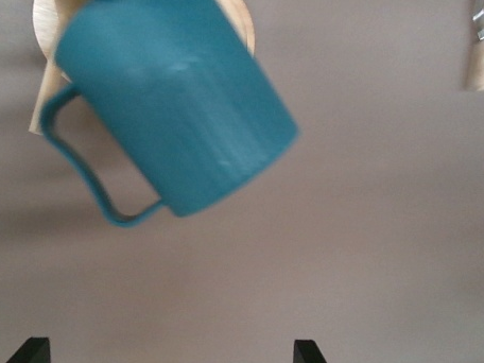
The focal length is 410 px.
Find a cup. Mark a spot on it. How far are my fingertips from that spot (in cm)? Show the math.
Where the fingertips would meet: at (173, 346), depth ~ 16.4 cm
Cup: at (152, 53), depth ~ 15.6 cm
Ahead = object depth - fingertip depth = 15.6 - 16.4 = -0.8 cm
Right of the fingertips ~ -0.8 cm
Down from the fingertips ~ -11.5 cm
Straight-line distance = sqrt(ahead**2 + right**2 + down**2) = sqrt((-0.8)**2 + (-0.8)**2 + (-11.5)**2) = 11.6 cm
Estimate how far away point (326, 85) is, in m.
0.483
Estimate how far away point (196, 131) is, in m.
0.164
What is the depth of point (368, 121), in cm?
51.6
